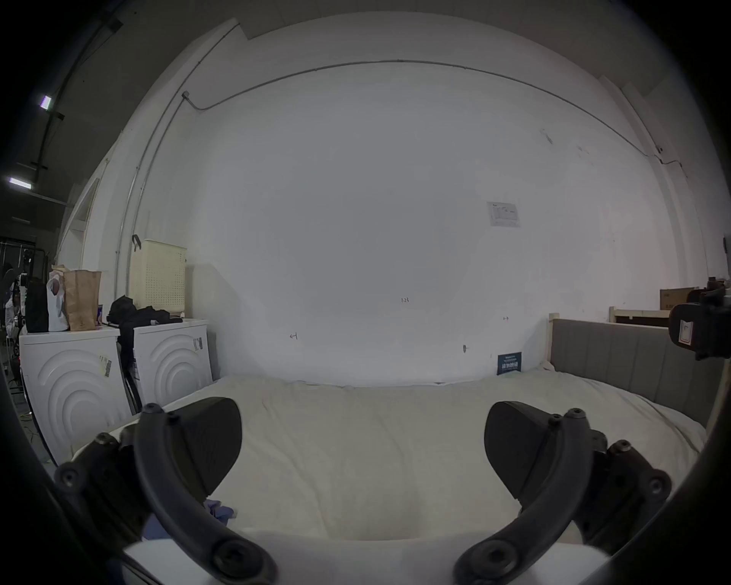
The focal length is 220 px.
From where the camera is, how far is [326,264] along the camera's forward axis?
3.924 ft

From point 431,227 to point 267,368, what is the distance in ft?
4.23

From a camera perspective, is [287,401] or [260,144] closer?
[287,401]

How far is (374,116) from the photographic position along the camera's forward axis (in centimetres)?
120.4

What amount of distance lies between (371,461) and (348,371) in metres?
0.69

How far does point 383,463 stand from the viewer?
1.543 feet

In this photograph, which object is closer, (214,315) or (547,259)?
(547,259)

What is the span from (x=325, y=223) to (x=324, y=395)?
3.042ft

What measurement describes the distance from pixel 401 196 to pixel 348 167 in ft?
1.25

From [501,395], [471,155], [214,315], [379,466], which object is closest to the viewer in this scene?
[379,466]

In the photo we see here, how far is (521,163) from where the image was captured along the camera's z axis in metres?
1.10

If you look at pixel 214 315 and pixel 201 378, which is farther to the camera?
pixel 214 315

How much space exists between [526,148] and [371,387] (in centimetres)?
198.3

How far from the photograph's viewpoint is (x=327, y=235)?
1.20m

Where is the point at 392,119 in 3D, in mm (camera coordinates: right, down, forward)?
(188, -1214, 1192)

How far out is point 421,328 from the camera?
3.718 ft

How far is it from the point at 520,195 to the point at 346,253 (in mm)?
1217

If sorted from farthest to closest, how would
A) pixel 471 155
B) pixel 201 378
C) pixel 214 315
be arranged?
pixel 214 315 → pixel 471 155 → pixel 201 378

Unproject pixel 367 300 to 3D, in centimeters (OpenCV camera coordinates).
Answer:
(1.2, 3.8, 116.6)

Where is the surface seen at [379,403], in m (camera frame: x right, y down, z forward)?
(0.057, 0.473, 0.854)

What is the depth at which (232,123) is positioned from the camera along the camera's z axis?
1.32 m

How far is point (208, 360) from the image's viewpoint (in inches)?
43.52

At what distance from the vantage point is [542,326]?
1.06 m
